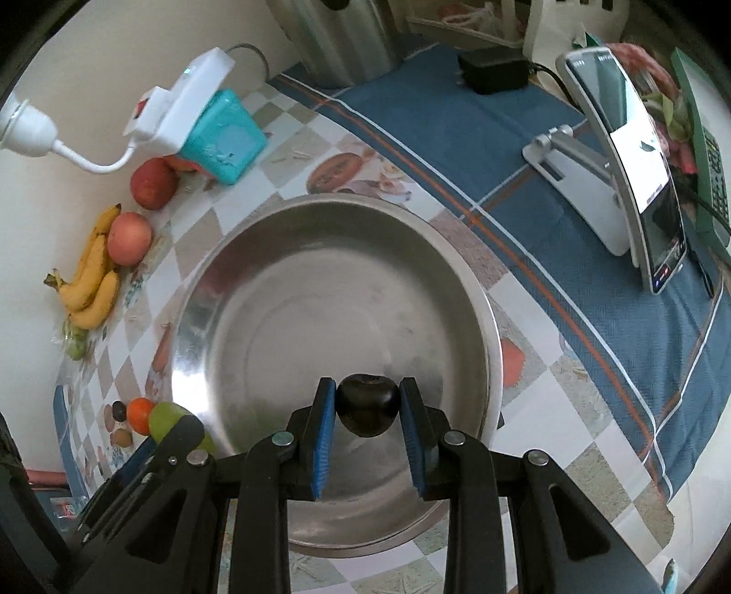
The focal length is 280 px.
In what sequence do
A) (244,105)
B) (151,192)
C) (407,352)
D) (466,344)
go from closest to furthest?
1. (466,344)
2. (407,352)
3. (151,192)
4. (244,105)

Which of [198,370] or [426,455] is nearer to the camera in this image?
[426,455]

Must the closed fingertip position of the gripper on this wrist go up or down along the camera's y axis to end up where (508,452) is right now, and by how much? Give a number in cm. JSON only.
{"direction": "down", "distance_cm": 4.6}

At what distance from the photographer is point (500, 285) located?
16.0 cm

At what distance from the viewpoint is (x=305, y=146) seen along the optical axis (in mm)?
237

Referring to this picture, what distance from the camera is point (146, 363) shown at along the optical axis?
24.3 cm

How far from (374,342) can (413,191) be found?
4.47 inches

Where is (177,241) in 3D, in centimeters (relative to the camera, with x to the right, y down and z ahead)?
(-21.7, -8.5, 26.6)

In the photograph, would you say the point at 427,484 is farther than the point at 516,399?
No

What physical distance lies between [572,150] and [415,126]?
136 millimetres

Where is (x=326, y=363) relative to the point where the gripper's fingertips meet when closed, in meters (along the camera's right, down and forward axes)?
(-0.026, -0.004, 0.054)

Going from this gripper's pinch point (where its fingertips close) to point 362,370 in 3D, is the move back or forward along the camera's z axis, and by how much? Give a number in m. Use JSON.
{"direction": "forward", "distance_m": 0.046}

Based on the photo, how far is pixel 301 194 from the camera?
222 millimetres

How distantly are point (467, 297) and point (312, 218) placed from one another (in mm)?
116

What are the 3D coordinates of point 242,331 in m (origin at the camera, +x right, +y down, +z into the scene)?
(-0.096, 0.014, 0.208)

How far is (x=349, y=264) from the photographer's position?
7.50 inches

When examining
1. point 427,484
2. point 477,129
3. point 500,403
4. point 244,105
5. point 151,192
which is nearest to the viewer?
point 427,484

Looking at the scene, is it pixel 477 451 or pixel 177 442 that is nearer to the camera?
pixel 477 451

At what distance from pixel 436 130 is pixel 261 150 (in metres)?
0.188

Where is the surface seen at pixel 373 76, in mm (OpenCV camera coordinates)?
(11, -278, 241)

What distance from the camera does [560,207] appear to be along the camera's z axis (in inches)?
6.17

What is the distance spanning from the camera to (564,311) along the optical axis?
0.471 ft

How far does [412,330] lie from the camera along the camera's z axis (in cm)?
17.0

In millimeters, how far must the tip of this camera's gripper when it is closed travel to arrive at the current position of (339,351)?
57

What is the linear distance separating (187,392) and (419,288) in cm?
19.6

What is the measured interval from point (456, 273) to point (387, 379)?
0.064 m

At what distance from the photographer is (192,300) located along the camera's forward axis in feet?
0.639
